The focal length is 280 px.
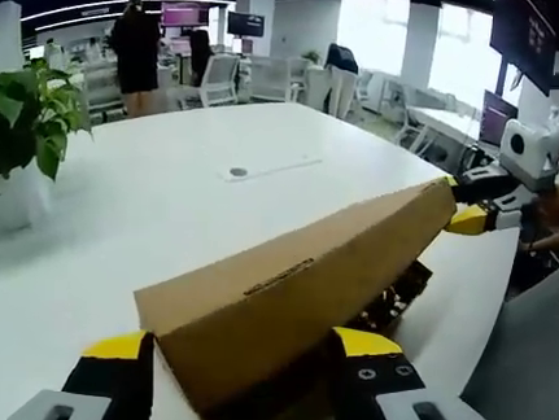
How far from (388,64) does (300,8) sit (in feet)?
9.20

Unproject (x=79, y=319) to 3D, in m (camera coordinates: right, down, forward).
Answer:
(-0.243, 0.138, 0.253)

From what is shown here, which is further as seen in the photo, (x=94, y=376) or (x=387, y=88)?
(x=387, y=88)

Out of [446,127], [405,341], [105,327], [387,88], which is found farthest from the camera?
[387,88]

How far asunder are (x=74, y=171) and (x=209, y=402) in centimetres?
68.2

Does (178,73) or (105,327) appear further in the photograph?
(178,73)

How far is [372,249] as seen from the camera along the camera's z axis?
0.15 m

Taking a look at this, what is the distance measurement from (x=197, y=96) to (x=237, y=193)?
2374 millimetres

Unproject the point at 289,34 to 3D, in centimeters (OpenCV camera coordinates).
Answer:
(40.2, -445.0, 595.6)

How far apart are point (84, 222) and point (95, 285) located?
161 millimetres

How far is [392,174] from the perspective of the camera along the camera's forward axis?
748 mm

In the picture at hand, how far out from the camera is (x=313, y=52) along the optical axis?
4.43 metres

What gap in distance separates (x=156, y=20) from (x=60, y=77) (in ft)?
8.16

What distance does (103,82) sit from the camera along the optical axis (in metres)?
2.28

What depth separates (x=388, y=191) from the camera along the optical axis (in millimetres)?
652

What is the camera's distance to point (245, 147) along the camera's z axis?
2.479 feet

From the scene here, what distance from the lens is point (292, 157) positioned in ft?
2.40

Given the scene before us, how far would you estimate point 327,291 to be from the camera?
0.411 ft

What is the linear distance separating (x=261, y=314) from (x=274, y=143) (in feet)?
2.44

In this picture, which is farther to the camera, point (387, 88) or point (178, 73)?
point (387, 88)

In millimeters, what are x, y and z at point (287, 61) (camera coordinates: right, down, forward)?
(140, -1781, 2964)

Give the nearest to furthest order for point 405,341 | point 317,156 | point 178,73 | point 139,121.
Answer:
point 405,341 < point 317,156 < point 139,121 < point 178,73

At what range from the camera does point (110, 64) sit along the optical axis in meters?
2.26
